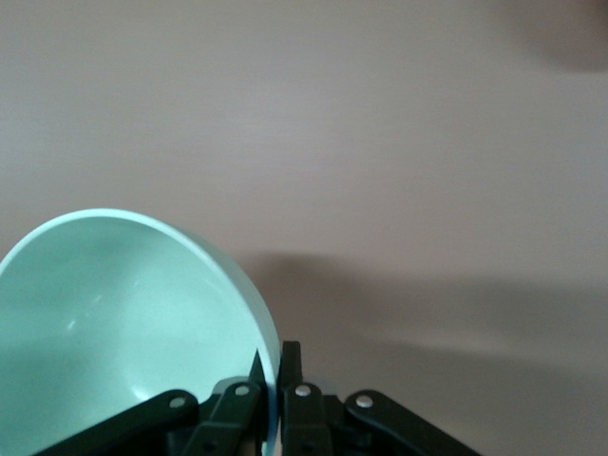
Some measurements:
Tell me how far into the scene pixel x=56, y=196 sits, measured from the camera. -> 11.8 in.
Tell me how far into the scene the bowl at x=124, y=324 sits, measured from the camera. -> 7.1 in.
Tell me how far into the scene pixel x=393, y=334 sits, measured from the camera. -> 9.8 in.
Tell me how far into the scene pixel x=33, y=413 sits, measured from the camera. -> 6.2 in.
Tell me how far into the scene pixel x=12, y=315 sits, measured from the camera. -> 6.1 in.
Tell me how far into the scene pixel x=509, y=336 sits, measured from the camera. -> 9.2 in.
